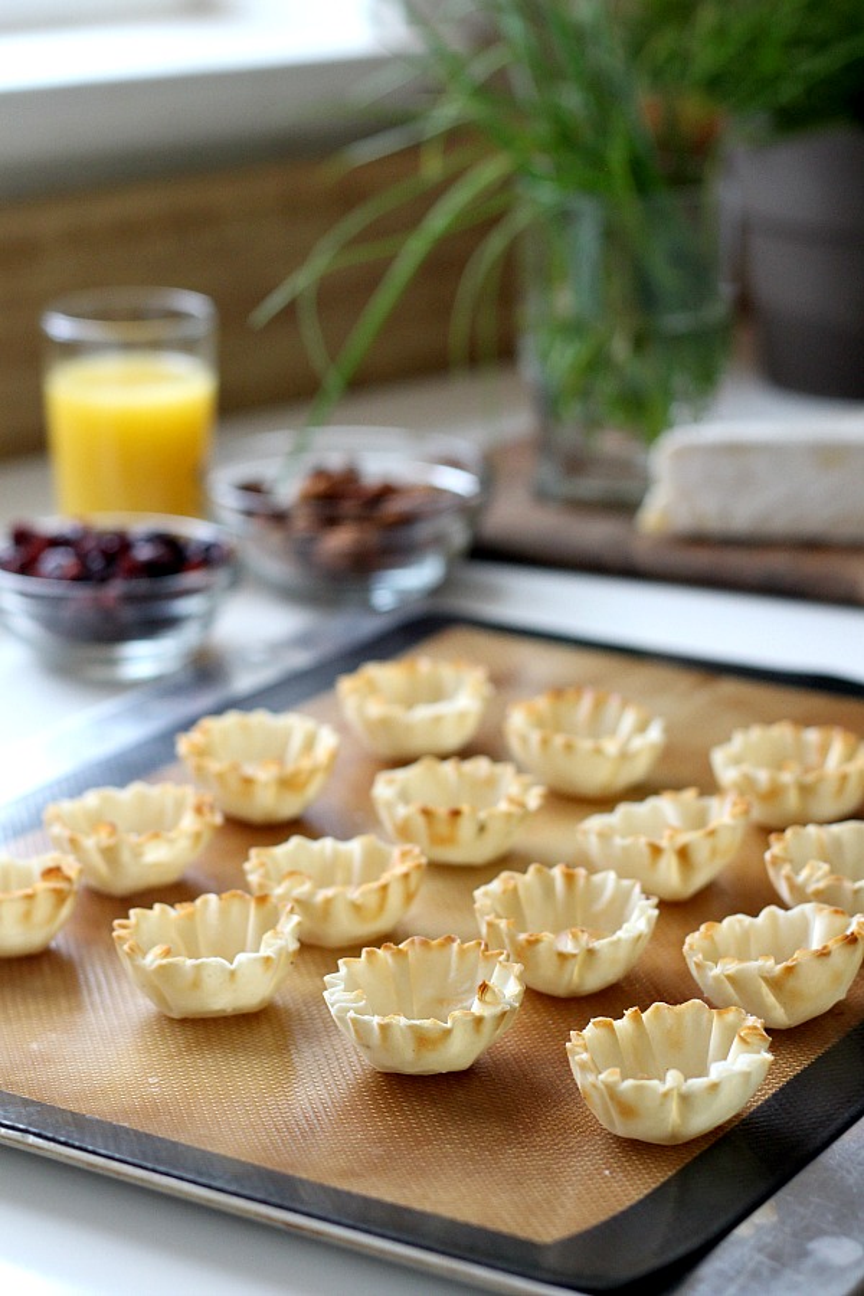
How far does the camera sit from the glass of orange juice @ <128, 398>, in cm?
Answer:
105.9 centimeters
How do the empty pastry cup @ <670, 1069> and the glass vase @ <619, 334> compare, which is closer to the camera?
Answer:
The empty pastry cup
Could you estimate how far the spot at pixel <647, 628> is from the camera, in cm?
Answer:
100.6 centimeters
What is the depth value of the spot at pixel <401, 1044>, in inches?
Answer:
28.3 inches
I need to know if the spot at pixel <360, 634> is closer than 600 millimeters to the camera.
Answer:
Nope
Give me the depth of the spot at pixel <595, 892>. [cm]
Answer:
78.2 centimeters
